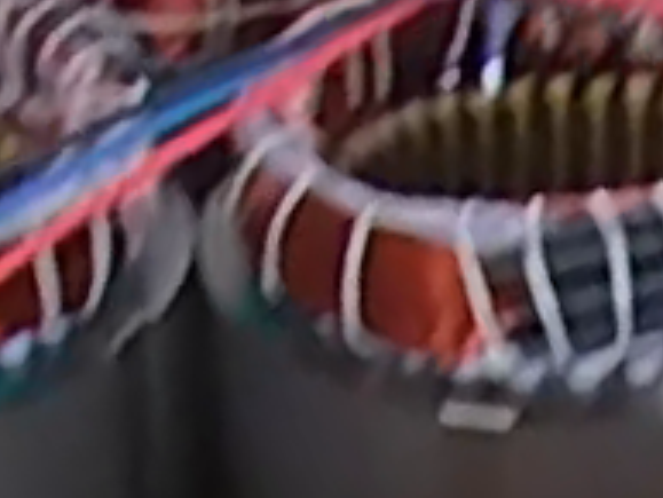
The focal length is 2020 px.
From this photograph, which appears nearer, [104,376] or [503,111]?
[104,376]

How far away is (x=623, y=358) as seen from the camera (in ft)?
1.207

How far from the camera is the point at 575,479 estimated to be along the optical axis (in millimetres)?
384

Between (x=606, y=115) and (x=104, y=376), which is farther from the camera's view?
(x=606, y=115)

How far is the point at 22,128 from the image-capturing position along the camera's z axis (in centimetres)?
45.9

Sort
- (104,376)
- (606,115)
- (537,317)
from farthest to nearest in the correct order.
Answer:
(606,115), (104,376), (537,317)

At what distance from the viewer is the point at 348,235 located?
1.234 ft

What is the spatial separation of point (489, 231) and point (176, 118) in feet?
0.195

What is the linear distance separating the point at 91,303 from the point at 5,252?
0.040m

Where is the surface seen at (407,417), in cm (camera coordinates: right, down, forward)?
(1.4, 3.1, 37.5)

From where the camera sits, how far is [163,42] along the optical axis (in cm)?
48.6

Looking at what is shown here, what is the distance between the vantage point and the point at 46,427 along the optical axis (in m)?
0.390

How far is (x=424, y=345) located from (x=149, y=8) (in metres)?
0.135

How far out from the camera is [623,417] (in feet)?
1.243

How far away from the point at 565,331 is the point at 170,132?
0.078 meters

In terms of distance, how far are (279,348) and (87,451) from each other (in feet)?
0.144

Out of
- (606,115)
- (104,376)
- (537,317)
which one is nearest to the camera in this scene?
(537,317)

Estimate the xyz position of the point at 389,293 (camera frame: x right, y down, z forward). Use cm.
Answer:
(1.1, 0.8, 37.7)

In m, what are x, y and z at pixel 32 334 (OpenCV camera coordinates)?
(-0.058, 0.016, 0.387)

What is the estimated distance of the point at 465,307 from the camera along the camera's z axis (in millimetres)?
370

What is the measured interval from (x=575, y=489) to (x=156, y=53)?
164mm

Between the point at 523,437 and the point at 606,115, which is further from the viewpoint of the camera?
the point at 606,115

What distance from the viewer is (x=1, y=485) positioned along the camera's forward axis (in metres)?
0.392
